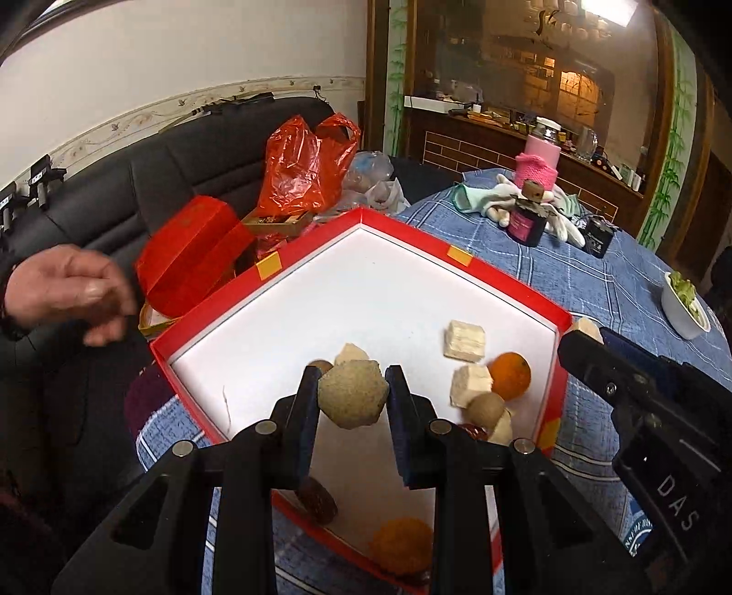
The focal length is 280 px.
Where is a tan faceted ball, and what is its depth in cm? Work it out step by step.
Location: (353, 399)
Endpoints: (353, 359), (353, 428)
Span in pixels = 428 − 359 = 69 px
True span ≈ 2.7 cm
Distance from the camera = focal length × true span ÷ span in pixels = 280 × 2.7 ÷ 69 = 11.0 cm
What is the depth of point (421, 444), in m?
0.074
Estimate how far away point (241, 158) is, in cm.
91.1
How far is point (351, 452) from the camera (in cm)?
15.3
